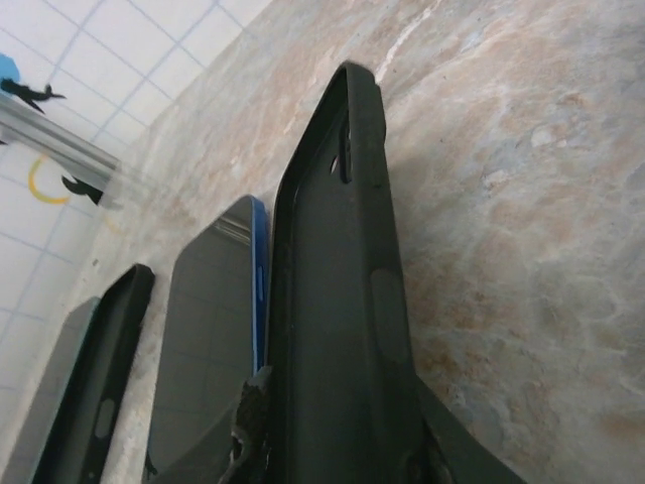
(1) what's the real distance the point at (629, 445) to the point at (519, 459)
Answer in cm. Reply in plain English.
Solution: The point at (519, 459) lies at a distance from the point at (629, 445) of about 1.9 cm.
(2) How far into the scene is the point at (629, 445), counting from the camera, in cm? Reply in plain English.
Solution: From the viewpoint of this photo, the point at (629, 445) is 6.9 cm away.
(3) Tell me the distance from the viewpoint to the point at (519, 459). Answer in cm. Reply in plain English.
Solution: Seen from the camera, the point at (519, 459) lies at a depth of 7.9 cm.
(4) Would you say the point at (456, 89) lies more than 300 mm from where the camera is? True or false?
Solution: false
